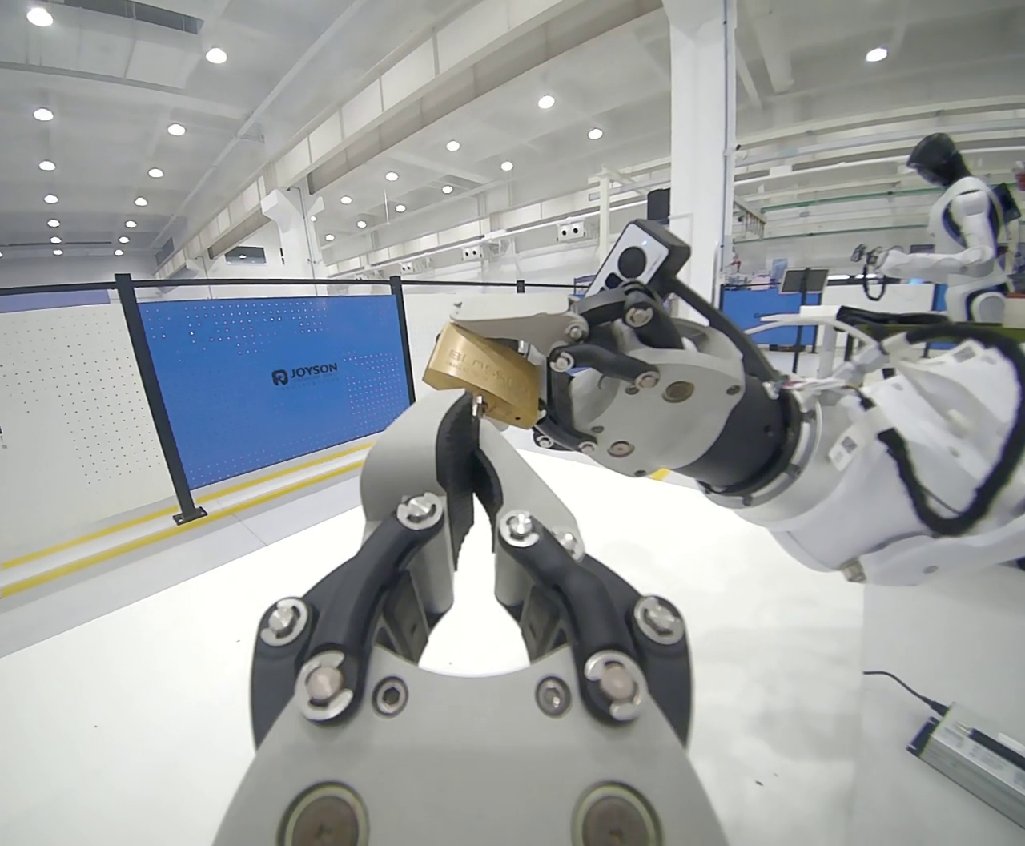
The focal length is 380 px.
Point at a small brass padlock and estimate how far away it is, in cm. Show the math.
Position in the image: (492, 371)
Edge pixels: (434, 350), (538, 402)
Apparent span = √((538 − 434)² + (402 − 350)²) = 116 px
Physical span ≈ 5.0 cm
Distance from the camera = focal length × physical span ÷ apparent span = 380 × 5.0 ÷ 116 = 16.4 cm
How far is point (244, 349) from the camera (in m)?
1.98
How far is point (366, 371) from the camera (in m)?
2.54
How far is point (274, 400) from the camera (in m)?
2.13
